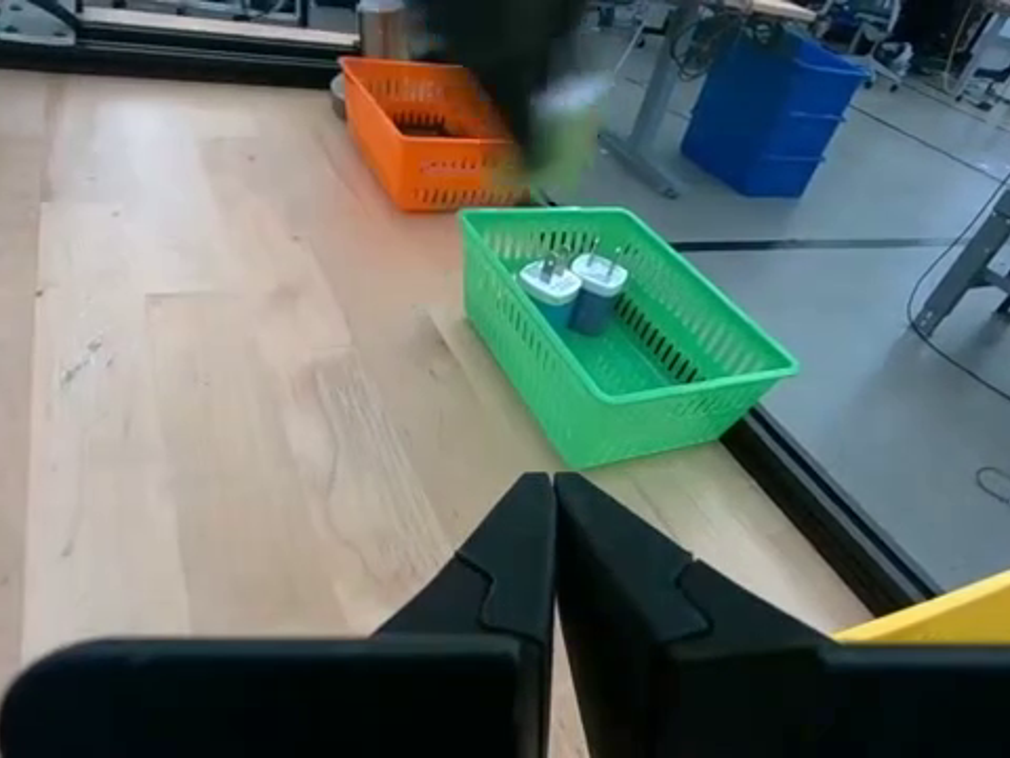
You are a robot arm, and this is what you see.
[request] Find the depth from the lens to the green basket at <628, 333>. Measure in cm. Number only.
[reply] 39.2
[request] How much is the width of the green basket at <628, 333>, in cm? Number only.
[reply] 16.0
